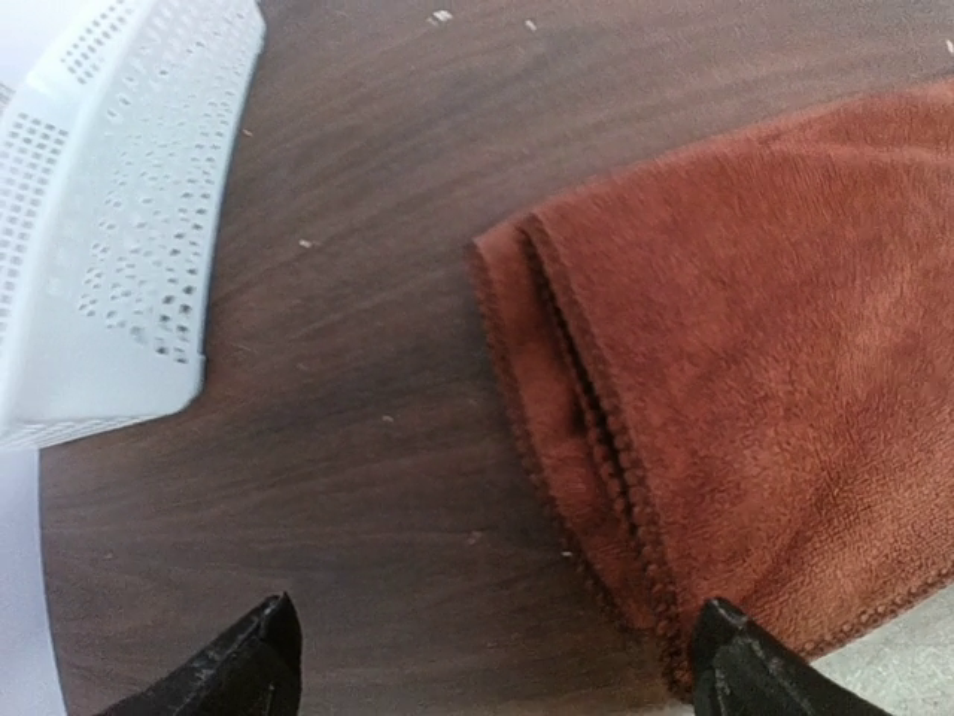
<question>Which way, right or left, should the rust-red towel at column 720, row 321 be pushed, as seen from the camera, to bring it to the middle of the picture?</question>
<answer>Left.</answer>
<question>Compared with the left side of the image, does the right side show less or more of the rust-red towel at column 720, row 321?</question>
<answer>More.</answer>
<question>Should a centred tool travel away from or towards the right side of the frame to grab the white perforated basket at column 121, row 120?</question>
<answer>Away from.</answer>
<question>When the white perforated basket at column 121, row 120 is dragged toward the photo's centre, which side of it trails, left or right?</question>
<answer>Left.</answer>
